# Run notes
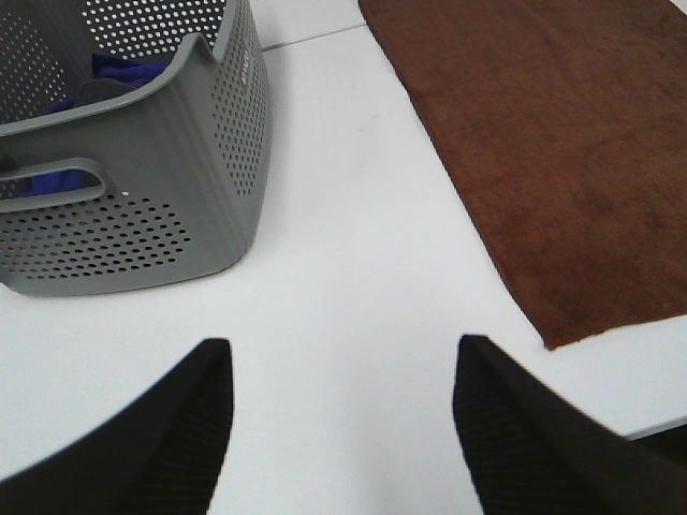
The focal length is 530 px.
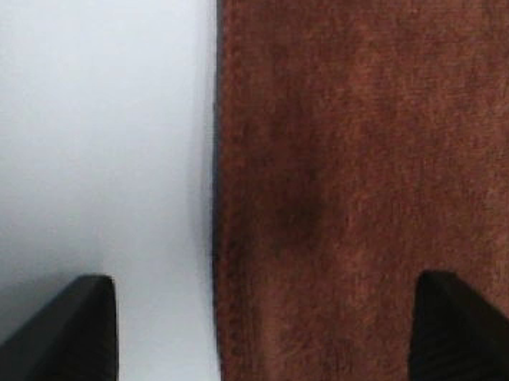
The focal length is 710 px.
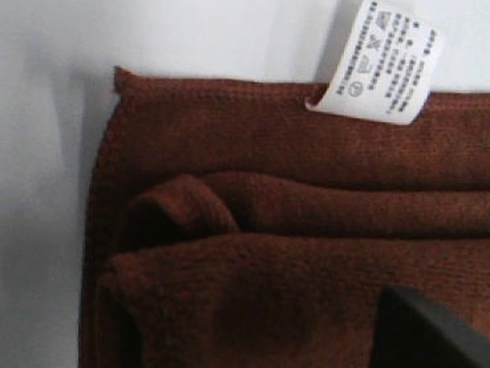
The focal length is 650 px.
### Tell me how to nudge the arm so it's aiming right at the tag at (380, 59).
4.9 centimeters to the right, then 4.0 centimeters up

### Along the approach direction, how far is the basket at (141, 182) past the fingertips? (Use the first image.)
24.9 centimeters

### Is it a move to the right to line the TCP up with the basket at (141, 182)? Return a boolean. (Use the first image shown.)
False

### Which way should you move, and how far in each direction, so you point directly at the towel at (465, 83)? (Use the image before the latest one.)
5.4 centimeters to the right, then 2.0 centimeters up

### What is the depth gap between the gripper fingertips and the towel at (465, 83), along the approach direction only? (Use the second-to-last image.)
7.5 centimeters

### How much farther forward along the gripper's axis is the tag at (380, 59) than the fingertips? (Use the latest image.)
5.4 centimeters

